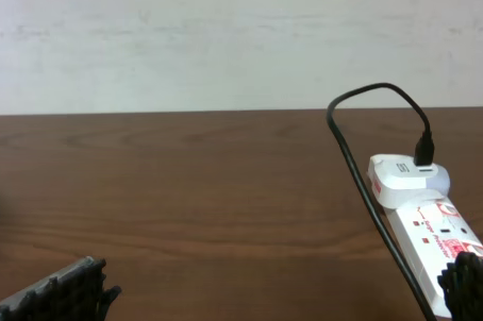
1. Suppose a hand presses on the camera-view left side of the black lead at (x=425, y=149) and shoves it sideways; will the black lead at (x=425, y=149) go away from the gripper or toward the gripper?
away from the gripper
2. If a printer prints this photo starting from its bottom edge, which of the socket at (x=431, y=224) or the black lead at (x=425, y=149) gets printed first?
the socket
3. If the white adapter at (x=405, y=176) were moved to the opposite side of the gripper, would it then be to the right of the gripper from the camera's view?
no
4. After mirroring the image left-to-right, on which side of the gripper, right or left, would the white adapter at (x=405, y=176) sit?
left
